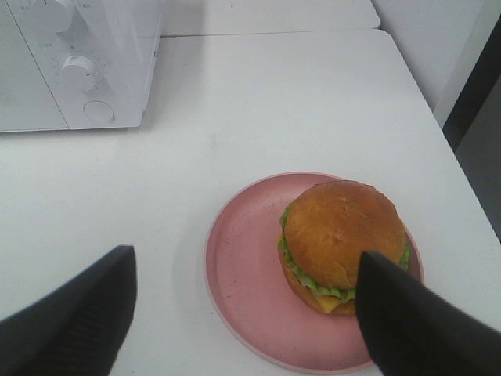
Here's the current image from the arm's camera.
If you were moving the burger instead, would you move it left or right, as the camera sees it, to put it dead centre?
Left

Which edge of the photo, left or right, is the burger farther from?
Left

